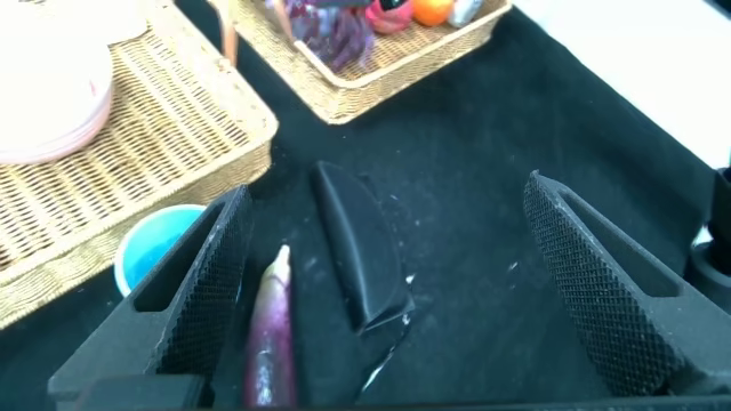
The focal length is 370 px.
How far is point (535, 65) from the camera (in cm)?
64.9
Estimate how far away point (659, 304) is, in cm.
7.4
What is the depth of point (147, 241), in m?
0.26
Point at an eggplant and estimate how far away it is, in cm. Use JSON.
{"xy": [272, 331], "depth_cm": 29.8}
